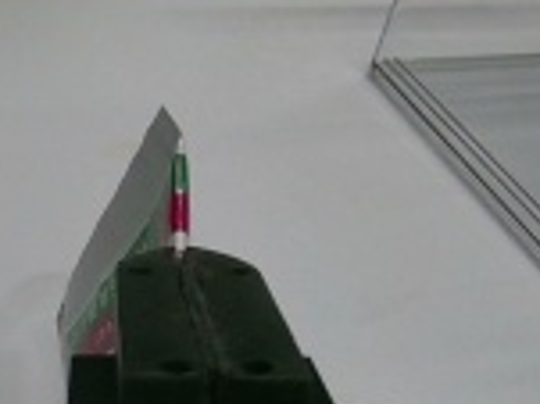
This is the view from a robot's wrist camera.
1. Distance of point (137, 119) from the lens?
[A] 0.275 m
[B] 0.466 m
[A] 0.275 m
2. Distance of point (527, 62) from the lens?
[A] 0.111 m
[B] 0.198 m
[C] 0.062 m
[D] 0.352 m
[D] 0.352 m
3. Distance of point (491, 123) from the lens?
[A] 0.155 m
[B] 0.315 m
[B] 0.315 m
4. Distance of point (116, 166) from the lens?
[A] 0.427 m
[B] 0.252 m
[B] 0.252 m
5. Distance of point (255, 116) from the lens?
[A] 0.518 m
[B] 0.293 m
[B] 0.293 m
